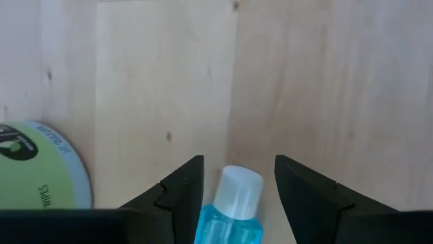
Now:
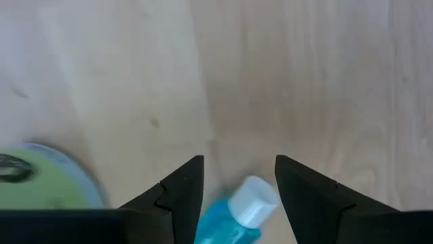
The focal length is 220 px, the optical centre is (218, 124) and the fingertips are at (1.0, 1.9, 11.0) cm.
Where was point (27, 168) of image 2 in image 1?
[27, 146]
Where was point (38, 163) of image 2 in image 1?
[40, 145]
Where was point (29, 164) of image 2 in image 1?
[31, 143]
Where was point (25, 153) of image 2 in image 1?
[30, 131]
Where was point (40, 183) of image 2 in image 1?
[37, 166]
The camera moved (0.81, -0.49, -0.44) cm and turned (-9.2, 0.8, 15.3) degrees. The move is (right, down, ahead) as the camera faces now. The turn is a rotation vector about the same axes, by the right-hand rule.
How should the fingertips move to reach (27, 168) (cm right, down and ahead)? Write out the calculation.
In image 1: (27, 146)
Lens distortion: small
Without the rotation = (27, 146) rotated by (9.2, -0.8, -15.3) degrees = (34, 161)
Shift in x = 34 - 27 = 7 px, too small to triangulate
Depth ~ 12.9 cm
Right of the camera ~ -11.4 cm
Down from the camera ~ 2.6 cm
From the fingertips = (right, down, depth) - fingertips = (-11.4, 2.6, 12.9) - (1.0, 1.9, 11.0) = (-12.4, 0.7, 1.9) cm
Is that point where the fingertips would close? no
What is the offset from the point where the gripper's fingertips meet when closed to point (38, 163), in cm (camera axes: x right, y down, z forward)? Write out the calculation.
In image 1: (40, 145)
Lens distortion: small
Without the rotation = (40, 145) rotated by (9.2, -0.8, -15.3) degrees = (46, 156)
Shift in x = 46 - 38 = 8 px, too small to triangulate
Depth ~ 13.5 cm
Right of the camera ~ -11.2 cm
Down from the camera ~ 2.5 cm
From the fingertips = (right, down, depth) - fingertips = (-11.2, 2.5, 13.5) - (1.0, 1.9, 11.0) = (-12.2, 0.6, 2.5) cm
Is that point where the fingertips would close? no
